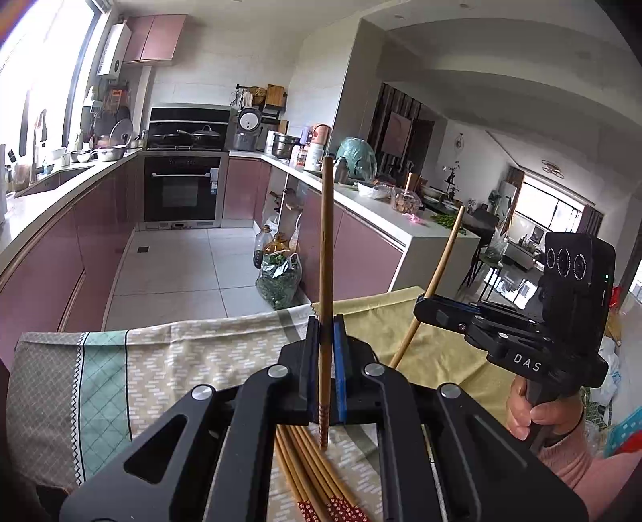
How distant is the loose chopsticks at pixel [309, 470] from the patterned tablecloth at pixel [169, 361]? -> 0.25 m
How distant is the surface at [512, 186] from the surface at [311, 245]? -> 6.47 m
How distant is the surface at [470, 165] from the surface at [256, 140]? -> 4.50 m
How distant is the surface at [337, 380] from the surface at [387, 55]? -> 3.29 m
the depth at the patterned tablecloth at pixel [169, 361]? -> 0.29 m
